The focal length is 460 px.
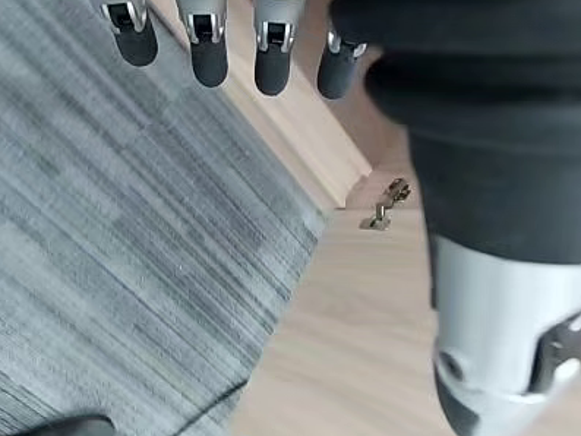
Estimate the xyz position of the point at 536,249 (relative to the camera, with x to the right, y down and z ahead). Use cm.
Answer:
(3.2, 0.4, 6.6)

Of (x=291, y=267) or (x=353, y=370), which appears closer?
(x=353, y=370)

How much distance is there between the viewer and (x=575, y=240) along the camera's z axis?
0.064 m

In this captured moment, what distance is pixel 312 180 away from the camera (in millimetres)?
763

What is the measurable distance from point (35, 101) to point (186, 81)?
0.219 metres

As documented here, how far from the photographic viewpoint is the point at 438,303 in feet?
0.269

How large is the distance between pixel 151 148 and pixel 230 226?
17.7 cm

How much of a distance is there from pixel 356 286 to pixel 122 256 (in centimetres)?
33.9

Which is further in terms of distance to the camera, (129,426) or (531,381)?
(129,426)

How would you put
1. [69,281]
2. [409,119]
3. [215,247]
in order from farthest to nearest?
[215,247] → [69,281] → [409,119]

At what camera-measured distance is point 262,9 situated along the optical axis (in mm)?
141

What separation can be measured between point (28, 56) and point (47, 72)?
2.9cm

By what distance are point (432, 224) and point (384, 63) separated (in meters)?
0.026

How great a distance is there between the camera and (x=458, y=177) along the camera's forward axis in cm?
6.6

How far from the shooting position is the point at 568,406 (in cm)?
43.1

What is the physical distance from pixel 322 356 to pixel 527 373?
59.2 centimetres

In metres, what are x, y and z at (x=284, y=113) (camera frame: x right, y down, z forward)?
(-0.010, -0.162, 0.700)

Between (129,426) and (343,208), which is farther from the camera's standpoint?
(343,208)

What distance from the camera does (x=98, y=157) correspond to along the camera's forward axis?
0.610 m

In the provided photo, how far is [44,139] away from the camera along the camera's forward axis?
0.569 meters

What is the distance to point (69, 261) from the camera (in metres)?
0.593

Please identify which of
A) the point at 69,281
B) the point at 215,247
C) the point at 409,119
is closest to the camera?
the point at 409,119

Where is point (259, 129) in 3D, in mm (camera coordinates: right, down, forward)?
(-51, -145, 736)
